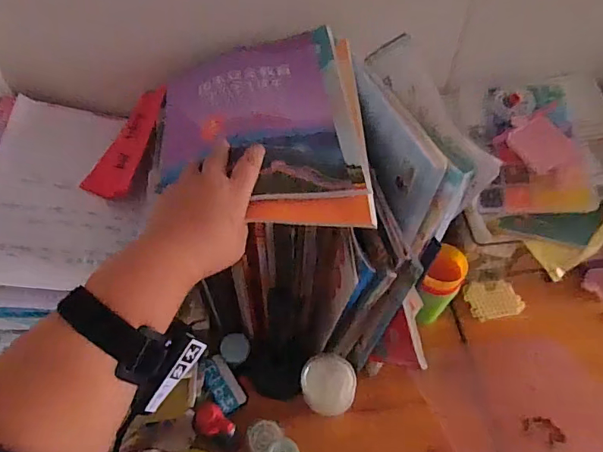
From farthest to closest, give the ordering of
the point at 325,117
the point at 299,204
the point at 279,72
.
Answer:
1. the point at 279,72
2. the point at 325,117
3. the point at 299,204

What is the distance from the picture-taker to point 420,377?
626mm

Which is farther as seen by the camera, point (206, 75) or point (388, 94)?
point (206, 75)

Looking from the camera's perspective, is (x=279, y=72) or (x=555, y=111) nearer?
(x=279, y=72)

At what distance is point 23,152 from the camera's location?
0.54m

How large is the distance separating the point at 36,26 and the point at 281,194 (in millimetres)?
472

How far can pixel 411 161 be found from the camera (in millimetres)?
435

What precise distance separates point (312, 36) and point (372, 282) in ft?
1.02

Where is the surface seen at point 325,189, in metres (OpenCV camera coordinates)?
(0.019, -0.032, 0.391)

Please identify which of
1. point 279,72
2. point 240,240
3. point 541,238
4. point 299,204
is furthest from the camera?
point 541,238

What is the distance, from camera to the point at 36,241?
47.2cm

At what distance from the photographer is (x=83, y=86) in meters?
0.63

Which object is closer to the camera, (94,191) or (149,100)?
(94,191)

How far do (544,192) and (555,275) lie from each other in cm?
9.9

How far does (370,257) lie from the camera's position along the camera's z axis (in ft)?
1.39

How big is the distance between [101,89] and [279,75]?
309 mm

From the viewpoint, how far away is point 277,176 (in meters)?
0.39

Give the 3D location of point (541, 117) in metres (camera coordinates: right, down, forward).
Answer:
(0.295, -0.134, 0.587)

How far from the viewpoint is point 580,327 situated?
65.6 cm

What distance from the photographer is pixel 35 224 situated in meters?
0.48

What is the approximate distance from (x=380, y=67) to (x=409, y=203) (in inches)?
6.68

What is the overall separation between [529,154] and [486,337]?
257mm

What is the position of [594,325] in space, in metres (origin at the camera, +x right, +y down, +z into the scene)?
(0.402, 0.138, 0.662)
